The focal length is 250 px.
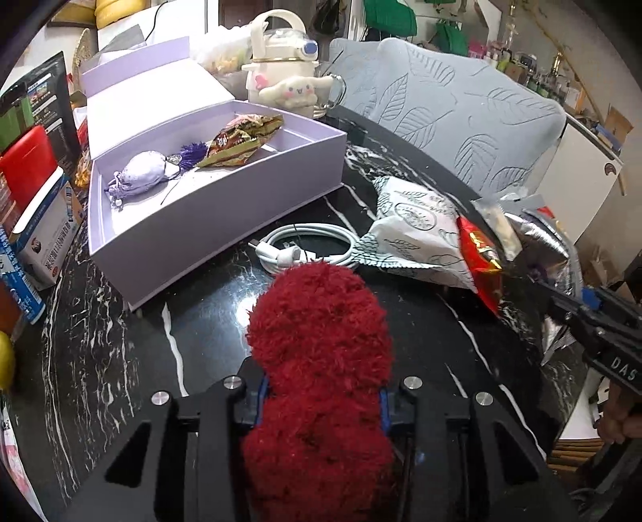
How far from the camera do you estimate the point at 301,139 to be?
0.784 ft

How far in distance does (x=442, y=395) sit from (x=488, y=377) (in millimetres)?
96

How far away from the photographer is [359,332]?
3.12 inches

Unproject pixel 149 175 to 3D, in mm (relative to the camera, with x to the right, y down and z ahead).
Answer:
(-184, -104, 204)

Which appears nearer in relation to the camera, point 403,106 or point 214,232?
point 214,232

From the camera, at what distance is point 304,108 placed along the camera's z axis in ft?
0.901

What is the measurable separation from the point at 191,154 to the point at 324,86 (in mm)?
190

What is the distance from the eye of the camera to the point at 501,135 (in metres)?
0.295

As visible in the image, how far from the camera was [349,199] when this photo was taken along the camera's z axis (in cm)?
22.7

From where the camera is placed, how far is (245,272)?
168 millimetres

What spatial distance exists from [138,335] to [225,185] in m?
0.118

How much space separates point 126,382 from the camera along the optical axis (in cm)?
10.9

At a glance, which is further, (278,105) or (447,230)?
(278,105)

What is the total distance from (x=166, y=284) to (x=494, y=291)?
0.234 meters

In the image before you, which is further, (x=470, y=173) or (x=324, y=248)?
(x=470, y=173)

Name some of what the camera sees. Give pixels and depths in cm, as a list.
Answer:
- lilac pouch (143, 177): 20.0 cm
- plush dog (289, 84): 23.3 cm
- gold brocade pouch (241, 139): 22.1 cm
- open lilac box (201, 225): 15.0 cm
- white patterned packet (417, 233): 14.0 cm
- red packet (482, 257): 14.4 cm

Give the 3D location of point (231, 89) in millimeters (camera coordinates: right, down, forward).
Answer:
(-189, -389, 394)

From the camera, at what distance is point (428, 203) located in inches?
5.95
